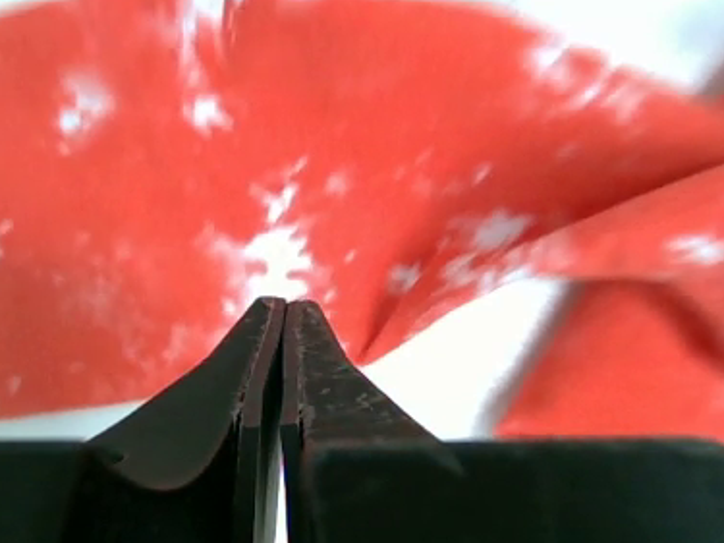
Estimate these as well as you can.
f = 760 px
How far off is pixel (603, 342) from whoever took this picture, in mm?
277 mm.
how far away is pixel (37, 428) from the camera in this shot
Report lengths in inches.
11.2 in.
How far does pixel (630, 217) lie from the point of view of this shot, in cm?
24.7 cm.
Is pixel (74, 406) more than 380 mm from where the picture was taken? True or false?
False.
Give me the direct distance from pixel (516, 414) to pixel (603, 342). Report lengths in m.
0.041 m.
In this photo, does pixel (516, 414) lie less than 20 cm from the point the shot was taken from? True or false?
False.
